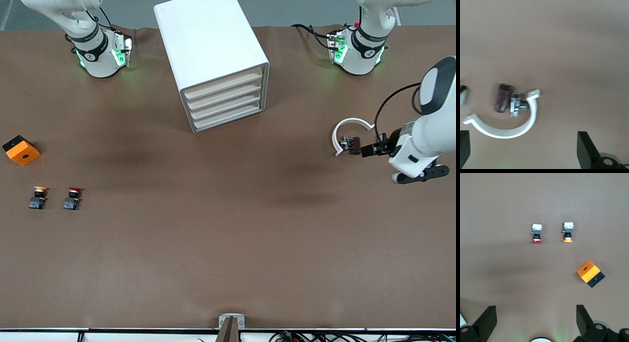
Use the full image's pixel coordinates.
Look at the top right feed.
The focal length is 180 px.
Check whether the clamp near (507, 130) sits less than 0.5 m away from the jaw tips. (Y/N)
Y
